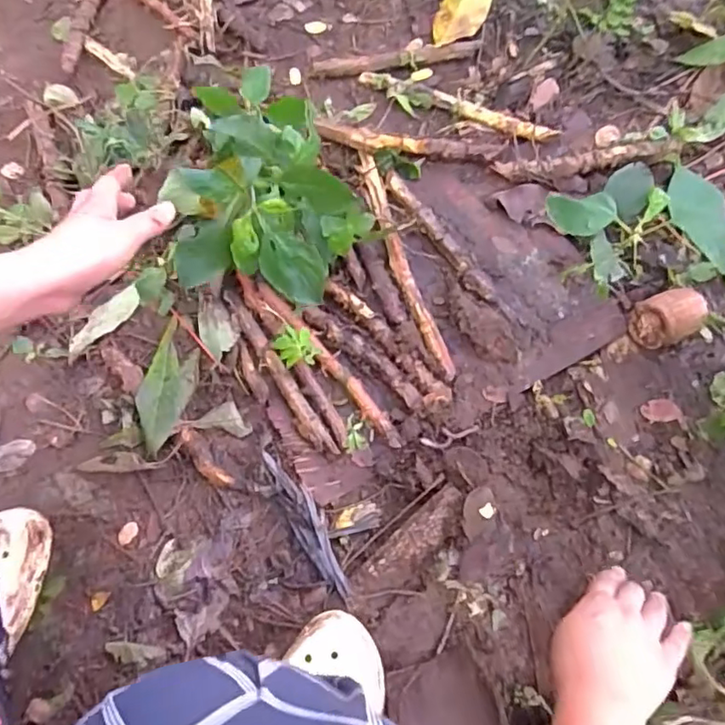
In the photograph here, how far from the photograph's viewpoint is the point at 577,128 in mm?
731

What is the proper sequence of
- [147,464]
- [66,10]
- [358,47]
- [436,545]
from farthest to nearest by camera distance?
[66,10] > [358,47] > [147,464] > [436,545]

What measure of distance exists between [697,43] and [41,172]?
2.917 feet

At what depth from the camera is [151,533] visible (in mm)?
642

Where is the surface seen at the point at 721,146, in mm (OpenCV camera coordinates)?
(437, -263, 673)

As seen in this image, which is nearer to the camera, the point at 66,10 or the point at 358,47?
the point at 358,47

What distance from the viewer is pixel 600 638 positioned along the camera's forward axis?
1.452 feet

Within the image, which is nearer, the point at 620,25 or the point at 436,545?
the point at 436,545

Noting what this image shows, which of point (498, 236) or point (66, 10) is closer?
point (498, 236)

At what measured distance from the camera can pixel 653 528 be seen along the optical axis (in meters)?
0.58

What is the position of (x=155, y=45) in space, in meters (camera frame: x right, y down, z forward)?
(-0.326, -0.500, 0.892)

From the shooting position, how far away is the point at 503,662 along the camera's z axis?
0.57 metres

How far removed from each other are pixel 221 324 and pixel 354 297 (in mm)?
166

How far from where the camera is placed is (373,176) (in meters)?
0.73

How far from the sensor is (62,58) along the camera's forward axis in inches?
35.19

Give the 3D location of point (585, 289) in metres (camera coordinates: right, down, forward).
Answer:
(0.266, -0.087, 0.672)

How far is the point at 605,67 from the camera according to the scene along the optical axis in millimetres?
708

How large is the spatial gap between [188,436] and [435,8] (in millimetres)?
672

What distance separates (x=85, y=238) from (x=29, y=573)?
395mm

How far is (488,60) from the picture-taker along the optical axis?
0.74 metres

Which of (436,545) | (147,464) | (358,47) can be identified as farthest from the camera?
(358,47)

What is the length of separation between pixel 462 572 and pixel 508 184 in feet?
1.50

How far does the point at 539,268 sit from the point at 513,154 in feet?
0.52
